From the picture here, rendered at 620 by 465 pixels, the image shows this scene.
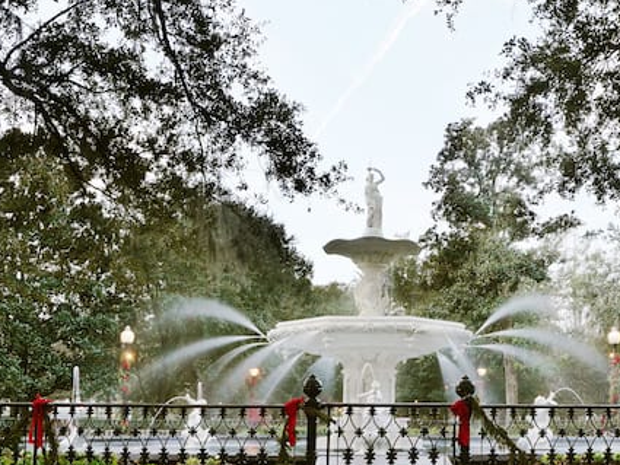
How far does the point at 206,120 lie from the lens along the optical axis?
8863 millimetres

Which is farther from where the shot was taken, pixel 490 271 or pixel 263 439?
pixel 490 271

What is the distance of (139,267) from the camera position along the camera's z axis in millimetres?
10125

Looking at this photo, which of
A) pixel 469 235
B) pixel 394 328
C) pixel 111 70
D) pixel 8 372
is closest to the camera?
pixel 111 70

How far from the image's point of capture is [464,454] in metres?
9.46

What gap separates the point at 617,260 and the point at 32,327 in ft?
74.6

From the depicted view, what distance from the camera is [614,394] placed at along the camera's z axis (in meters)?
25.2

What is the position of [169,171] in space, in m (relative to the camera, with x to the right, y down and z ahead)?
(-1.40, -0.62, 8.88)

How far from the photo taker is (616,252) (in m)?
34.6

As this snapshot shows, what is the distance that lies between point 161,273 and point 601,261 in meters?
17.8

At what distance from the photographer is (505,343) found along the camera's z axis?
35.5 m

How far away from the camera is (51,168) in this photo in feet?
30.3

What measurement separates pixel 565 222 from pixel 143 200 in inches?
315

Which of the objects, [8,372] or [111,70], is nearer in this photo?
[111,70]

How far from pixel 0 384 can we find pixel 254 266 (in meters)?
23.6

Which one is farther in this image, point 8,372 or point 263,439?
point 8,372

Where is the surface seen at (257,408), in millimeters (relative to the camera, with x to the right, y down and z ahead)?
(-606, 2099, 10224)

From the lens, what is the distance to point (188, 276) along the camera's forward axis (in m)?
33.1

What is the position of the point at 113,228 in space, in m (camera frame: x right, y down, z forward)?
(-2.16, -0.04, 9.75)

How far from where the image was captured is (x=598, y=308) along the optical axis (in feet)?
113

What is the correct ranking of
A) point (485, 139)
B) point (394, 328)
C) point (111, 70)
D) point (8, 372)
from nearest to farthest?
point (111, 70) < point (485, 139) < point (394, 328) < point (8, 372)

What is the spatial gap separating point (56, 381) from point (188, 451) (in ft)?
54.0

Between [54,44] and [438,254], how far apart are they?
95.7 feet
